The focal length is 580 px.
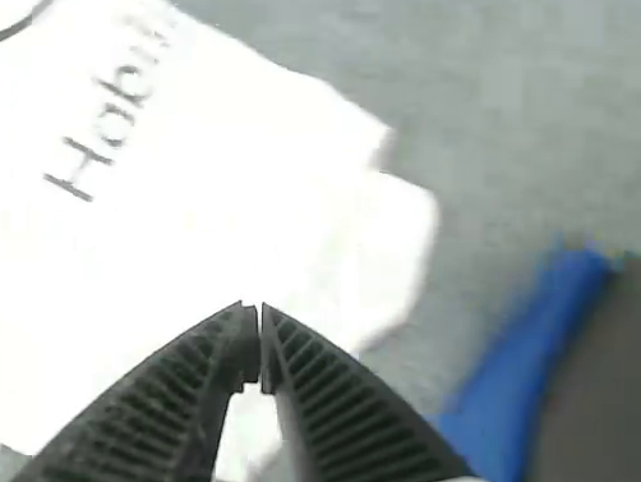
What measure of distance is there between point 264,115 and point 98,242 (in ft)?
0.239

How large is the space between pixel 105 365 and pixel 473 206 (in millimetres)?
147

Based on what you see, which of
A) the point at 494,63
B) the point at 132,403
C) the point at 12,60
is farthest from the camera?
the point at 494,63

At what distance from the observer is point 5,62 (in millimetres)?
186

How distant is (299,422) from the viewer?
0.096 meters

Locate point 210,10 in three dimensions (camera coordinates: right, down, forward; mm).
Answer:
(-38, -78, 197)

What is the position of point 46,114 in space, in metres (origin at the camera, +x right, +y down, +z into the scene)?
(-0.091, -0.042, 0.190)

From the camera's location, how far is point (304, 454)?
0.297 feet

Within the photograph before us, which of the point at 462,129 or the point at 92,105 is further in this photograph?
the point at 462,129

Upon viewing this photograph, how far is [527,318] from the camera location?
213mm

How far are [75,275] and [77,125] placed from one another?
0.168 ft

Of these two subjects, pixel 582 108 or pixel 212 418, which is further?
pixel 582 108

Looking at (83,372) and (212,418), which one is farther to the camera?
(83,372)

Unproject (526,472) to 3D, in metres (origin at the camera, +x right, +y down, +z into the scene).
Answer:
(0.072, 0.081, 0.209)

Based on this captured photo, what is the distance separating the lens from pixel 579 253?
8.64 inches

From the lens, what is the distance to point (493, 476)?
211mm

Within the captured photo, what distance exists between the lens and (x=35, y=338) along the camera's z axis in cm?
19.8

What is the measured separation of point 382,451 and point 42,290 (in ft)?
0.495

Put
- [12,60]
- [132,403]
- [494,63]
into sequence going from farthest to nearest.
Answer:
[494,63] → [12,60] → [132,403]

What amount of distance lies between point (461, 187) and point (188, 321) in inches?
4.44

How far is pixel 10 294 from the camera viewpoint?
0.195m

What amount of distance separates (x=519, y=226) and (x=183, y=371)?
6.30 inches

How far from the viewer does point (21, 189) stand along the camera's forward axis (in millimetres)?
191
